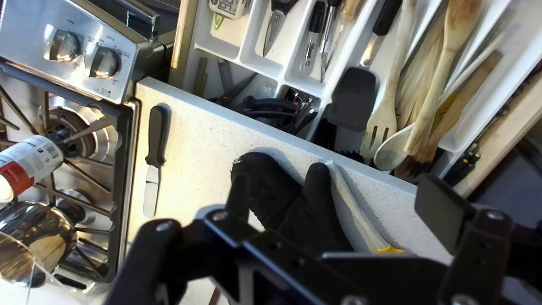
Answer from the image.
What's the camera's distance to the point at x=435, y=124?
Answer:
The camera sees the point at x=435, y=124 at a depth of 23.3 in.
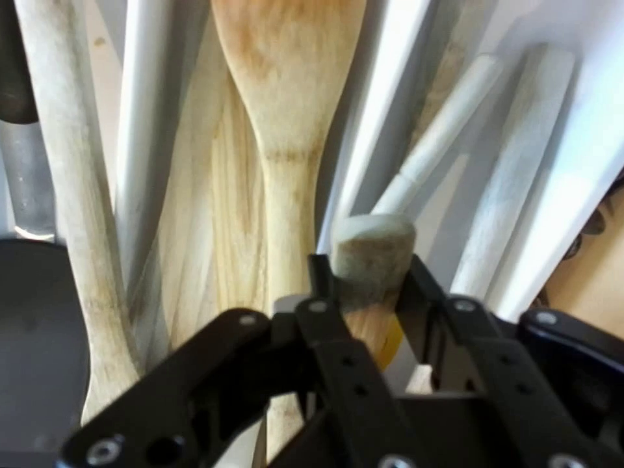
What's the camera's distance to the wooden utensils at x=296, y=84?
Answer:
The camera sees the wooden utensils at x=296, y=84 at a depth of 7.2 in.
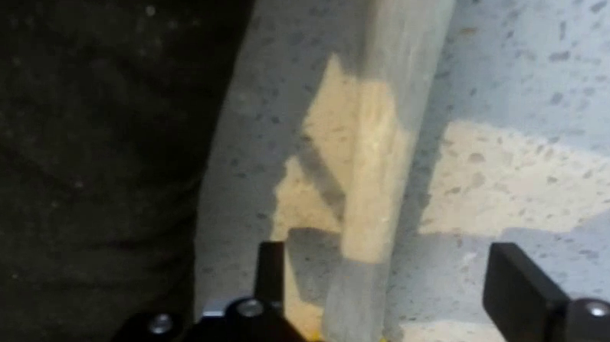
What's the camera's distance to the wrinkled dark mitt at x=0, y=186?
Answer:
The camera sees the wrinkled dark mitt at x=0, y=186 at a depth of 4.3 in.
